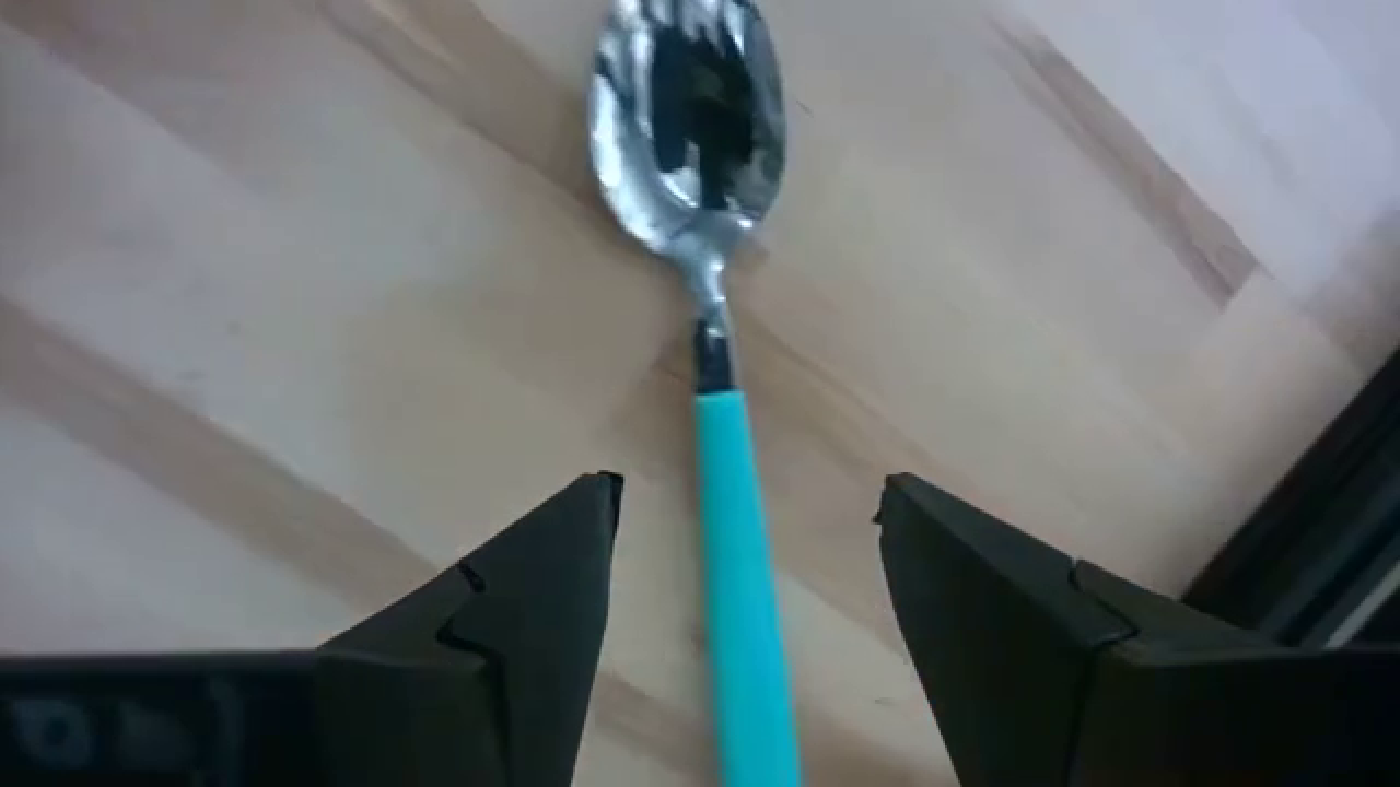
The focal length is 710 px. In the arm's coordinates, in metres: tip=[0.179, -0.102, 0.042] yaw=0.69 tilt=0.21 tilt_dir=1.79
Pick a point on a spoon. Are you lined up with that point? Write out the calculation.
Spoon: at (712, 329)
Spot straight below the gripper: (728, 443)
Error right in the picture: about -0.003 m
Error up in the picture: about 0.025 m
Picture right, in the arm's axes = (cos(yaw), sin(yaw)) = (cos(0.69), sin(0.69)) = (0.771, 0.637)
Picture up, in the arm's axes = (-sin(yaw), cos(yaw)) = (-0.637, 0.771)
Move = error right * picture right + error up * picture up = -0.003 * (0.771, 0.637) + 0.025 * (-0.637, 0.771) = (-0.018, 0.017) m
Goal = tip + move = (0.179, -0.102) + (-0.018, 0.017) = (0.161, -0.085) m
Distance to move = sqrt((-0.018)^2 + 0.017^2) = 0.025 m
Lined up (within 0.02 m)? 0.025 >= 0.02, so no
